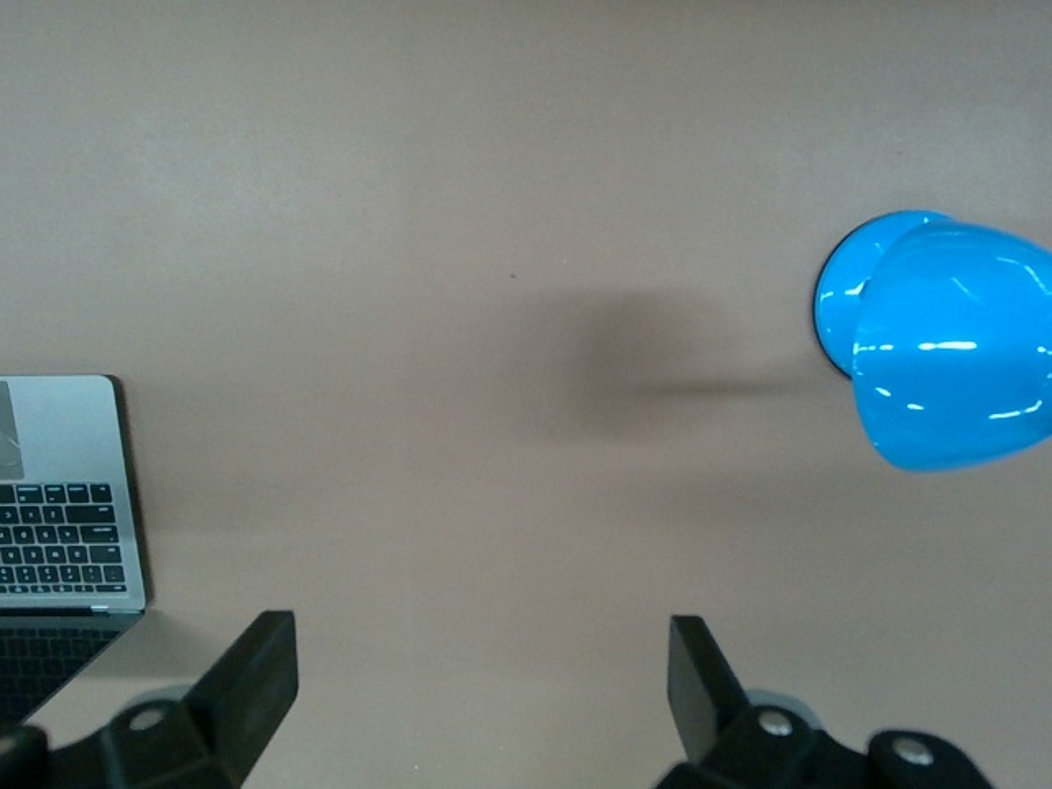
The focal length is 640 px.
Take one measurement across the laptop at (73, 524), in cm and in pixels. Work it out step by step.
Actual span ≈ 23.3 cm
Endpoints: (73, 375), (73, 676)
Span in the image = 676 - 375 = 301 px
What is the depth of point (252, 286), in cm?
50.5
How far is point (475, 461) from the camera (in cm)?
53.5
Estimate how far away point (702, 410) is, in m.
0.53
